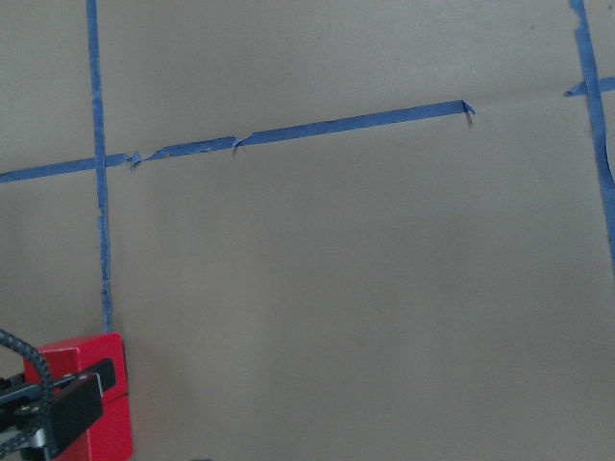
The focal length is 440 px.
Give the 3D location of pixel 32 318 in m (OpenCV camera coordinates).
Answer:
(-0.243, 0.079, 0.390)

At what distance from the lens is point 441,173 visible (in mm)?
338

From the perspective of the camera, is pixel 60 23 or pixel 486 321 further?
pixel 60 23

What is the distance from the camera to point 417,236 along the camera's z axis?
0.338 m

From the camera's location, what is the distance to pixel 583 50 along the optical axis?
327 mm

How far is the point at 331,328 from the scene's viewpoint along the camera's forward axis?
34.4 cm

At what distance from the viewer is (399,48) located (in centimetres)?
35.2

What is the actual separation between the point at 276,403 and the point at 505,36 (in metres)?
0.333

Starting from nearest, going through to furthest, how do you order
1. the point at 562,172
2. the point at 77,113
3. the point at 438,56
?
the point at 562,172 < the point at 438,56 < the point at 77,113

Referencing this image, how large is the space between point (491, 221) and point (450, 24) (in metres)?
0.157

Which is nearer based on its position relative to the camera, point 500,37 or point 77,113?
point 500,37

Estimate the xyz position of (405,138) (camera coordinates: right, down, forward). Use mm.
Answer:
(75, -70, 345)

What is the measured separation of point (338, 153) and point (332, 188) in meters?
0.029

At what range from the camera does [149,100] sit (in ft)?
1.272

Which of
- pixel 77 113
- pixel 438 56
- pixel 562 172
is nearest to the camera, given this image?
pixel 562 172

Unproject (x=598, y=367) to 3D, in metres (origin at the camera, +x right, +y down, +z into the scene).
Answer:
(0.202, 0.097, 0.308)

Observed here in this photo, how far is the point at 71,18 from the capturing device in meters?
0.409

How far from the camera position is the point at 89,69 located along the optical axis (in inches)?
15.78

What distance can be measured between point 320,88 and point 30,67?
27.6 cm

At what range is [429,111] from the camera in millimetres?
344

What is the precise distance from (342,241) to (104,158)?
0.222m

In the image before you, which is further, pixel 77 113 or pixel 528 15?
pixel 77 113

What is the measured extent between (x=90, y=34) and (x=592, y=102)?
1.386 feet
